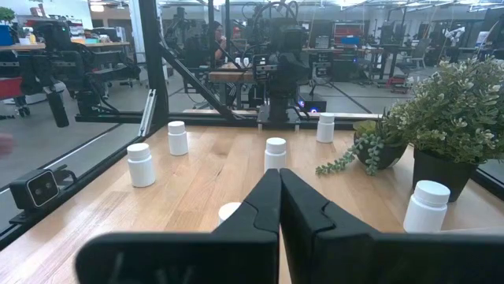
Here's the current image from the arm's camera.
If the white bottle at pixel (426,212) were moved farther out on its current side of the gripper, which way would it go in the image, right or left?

right

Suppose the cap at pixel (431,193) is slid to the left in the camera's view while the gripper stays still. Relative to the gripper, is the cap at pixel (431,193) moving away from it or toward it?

toward it

